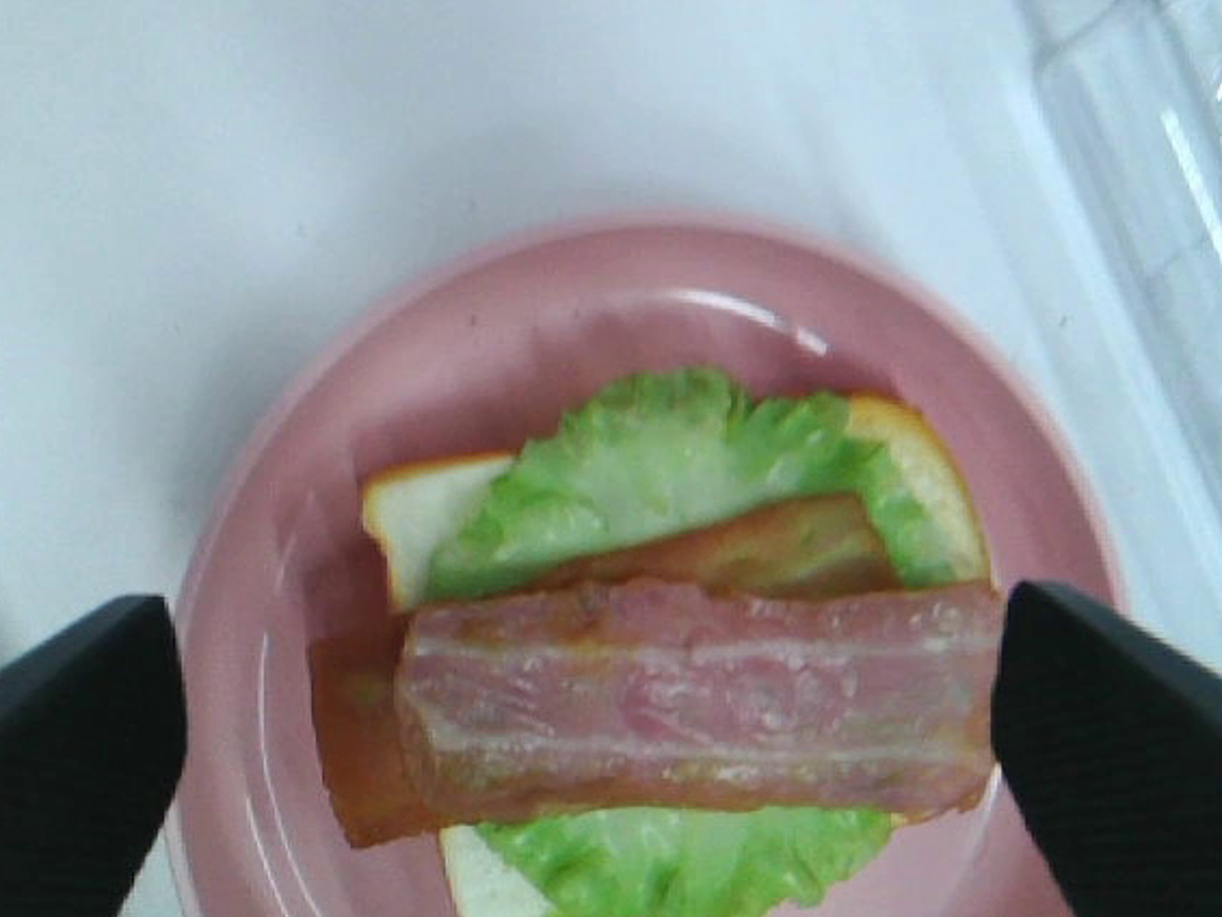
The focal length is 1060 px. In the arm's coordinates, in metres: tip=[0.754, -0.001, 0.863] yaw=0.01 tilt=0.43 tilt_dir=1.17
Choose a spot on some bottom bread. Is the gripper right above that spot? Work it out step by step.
Bottom bread: pixel (412, 517)
Going straight down, the gripper lands at: (489, 549)
Offset right in the picture ≈ -0.016 m
Offset up in the picture ≈ 0.006 m
Picture right, in the arm's axes = (cos(yaw), sin(yaw)) = (cos(0.01), sin(0.01)) = (1.000, 0.010)
Picture up, in the arm's axes = (-sin(yaw), cos(yaw)) = (-0.010, 1.000)
Move = offset right · picture right + offset up · picture up = -0.016 · (1.000, 0.010) + 0.006 · (-0.010, 1.000) = (-0.016, 0.006) m
New position = tip + move = (0.754, -0.001) + (-0.016, 0.006) = (0.738, 0.005) m
Distance to move = √((-0.016)² + 0.006²) = 0.017 m
Lined up (within 0.02 m)? 0.017 < 0.02, so yes
